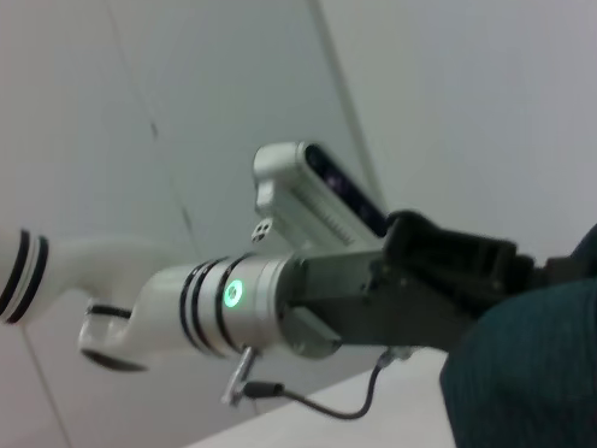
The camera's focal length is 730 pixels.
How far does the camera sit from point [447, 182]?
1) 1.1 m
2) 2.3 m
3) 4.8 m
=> 1
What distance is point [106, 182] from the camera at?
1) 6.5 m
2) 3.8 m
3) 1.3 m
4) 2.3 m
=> 3
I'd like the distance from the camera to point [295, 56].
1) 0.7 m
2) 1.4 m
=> 2
